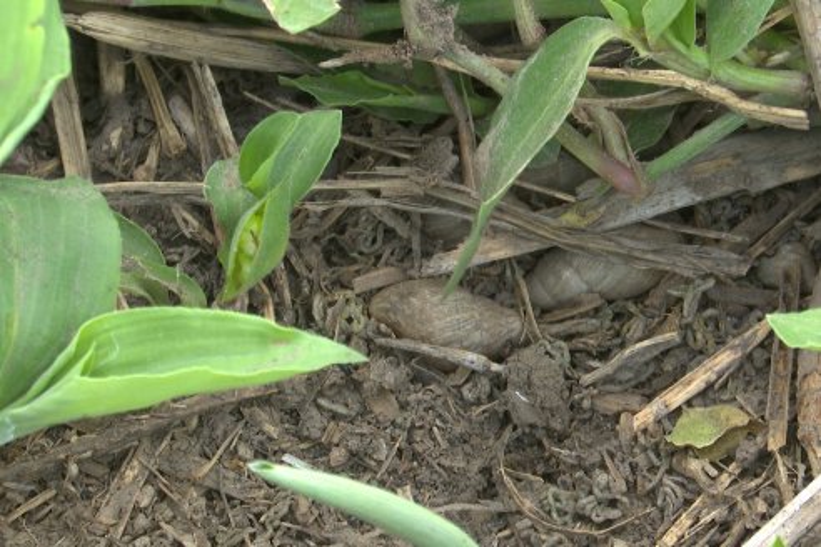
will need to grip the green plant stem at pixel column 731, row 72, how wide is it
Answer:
~7 millimetres.
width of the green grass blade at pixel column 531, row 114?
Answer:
~16 millimetres.
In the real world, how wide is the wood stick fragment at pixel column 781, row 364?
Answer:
~6 millimetres.
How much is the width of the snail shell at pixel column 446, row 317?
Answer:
~17 millimetres.
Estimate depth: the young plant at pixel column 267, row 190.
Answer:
~532 millimetres.
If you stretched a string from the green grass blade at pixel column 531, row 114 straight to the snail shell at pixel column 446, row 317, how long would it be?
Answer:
~85 millimetres.
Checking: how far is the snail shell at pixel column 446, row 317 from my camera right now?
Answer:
~569 millimetres.
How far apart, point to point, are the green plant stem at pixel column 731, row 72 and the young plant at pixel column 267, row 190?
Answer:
~132 millimetres.
